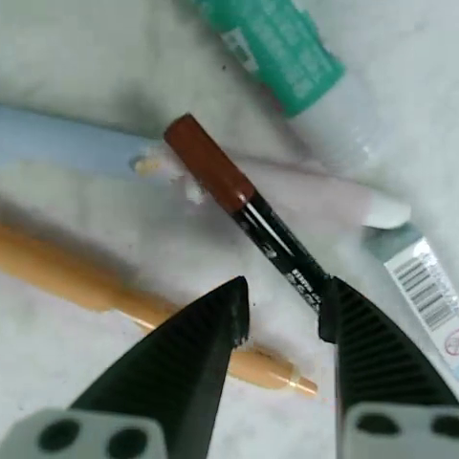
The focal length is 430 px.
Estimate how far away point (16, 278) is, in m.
0.13
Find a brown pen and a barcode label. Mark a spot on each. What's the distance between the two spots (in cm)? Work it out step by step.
Brown pen: pixel (30, 260), depth ≈ 12.9 cm
Barcode label: pixel (424, 287), depth ≈ 15.5 cm
Gap in the image plane ≈ 12.7 cm
Depth gap = 15.5 - 12.9 = 2.6 cm
Distance = √(gap in the image plane² + depth gap²) = √(12.7² + 2.6²) = 13.0 cm
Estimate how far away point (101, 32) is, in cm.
11.8
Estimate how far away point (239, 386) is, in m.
0.16
